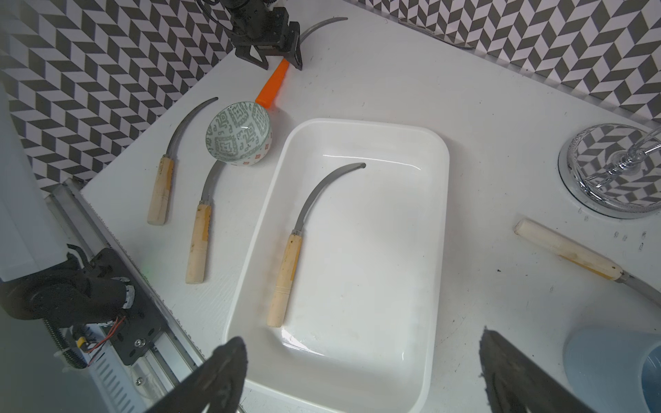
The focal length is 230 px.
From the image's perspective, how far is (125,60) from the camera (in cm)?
46.2

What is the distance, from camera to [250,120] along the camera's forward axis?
1.432ft

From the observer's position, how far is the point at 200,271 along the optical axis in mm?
368

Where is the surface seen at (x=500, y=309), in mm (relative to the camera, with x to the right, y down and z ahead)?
(209, 117, 307)

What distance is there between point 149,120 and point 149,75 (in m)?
0.091

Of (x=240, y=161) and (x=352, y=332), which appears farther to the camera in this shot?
(x=240, y=161)

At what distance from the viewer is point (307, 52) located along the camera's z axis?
0.528 meters

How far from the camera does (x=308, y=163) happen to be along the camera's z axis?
41.8 cm

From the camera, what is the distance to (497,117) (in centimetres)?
40.2

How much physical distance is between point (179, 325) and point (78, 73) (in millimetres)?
466

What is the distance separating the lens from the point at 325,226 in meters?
0.377

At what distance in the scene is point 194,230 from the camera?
1.280 feet

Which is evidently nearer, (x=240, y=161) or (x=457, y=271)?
(x=457, y=271)

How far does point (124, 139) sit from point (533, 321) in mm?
816

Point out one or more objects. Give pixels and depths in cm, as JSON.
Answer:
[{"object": "white storage box", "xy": [375, 272], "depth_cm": 34.1}, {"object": "light blue mug", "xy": [615, 368], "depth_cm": 26.5}, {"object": "patterned grey bowl", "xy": [239, 134], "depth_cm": 44.8}]

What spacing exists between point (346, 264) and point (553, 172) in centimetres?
34.4

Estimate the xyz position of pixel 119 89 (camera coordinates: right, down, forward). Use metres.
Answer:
(-0.458, -0.238, 0.475)

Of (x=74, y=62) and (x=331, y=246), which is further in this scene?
(x=74, y=62)
